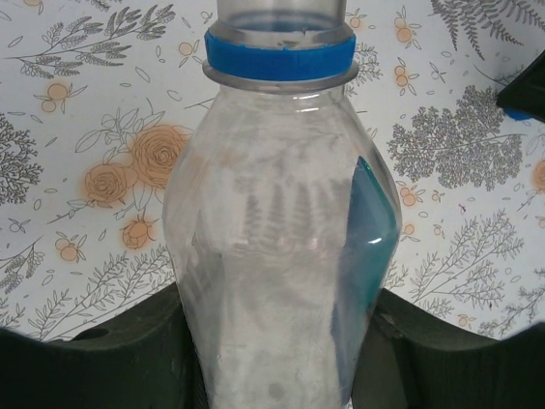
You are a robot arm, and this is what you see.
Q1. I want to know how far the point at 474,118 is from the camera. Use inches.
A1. 12.7

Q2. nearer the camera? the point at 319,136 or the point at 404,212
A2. point at 319,136

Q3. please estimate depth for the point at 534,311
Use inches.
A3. 13.3

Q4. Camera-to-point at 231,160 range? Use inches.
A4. 3.1

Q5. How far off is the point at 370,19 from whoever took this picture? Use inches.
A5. 11.8

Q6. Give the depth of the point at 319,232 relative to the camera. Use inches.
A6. 3.1

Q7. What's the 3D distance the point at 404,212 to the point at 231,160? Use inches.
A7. 10.2

